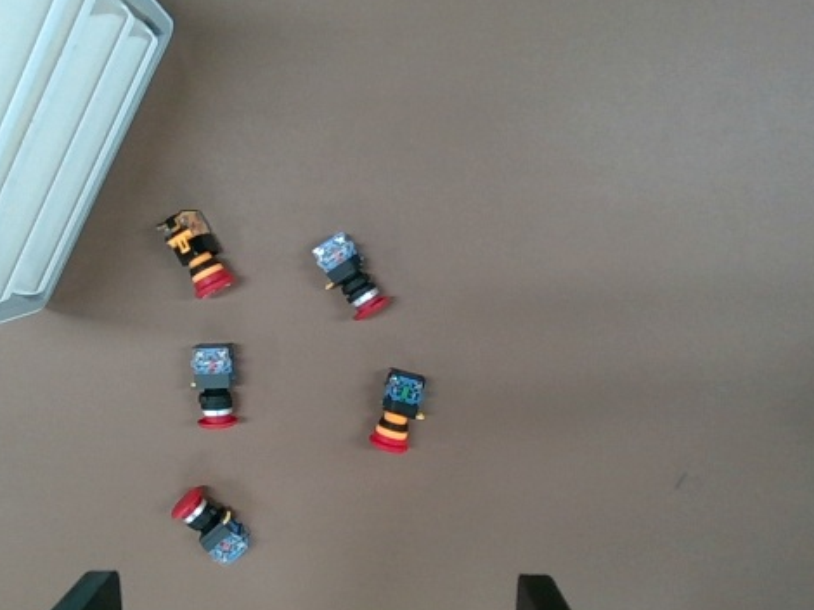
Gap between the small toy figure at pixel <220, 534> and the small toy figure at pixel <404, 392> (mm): 157
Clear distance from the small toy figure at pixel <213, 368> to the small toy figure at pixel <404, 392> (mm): 128
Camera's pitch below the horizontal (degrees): 81
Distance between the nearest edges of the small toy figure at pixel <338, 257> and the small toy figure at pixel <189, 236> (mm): 73
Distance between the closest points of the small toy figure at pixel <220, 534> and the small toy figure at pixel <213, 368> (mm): 66
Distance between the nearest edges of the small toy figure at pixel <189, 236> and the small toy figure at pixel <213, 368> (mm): 44
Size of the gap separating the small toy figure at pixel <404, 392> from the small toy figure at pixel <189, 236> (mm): 163
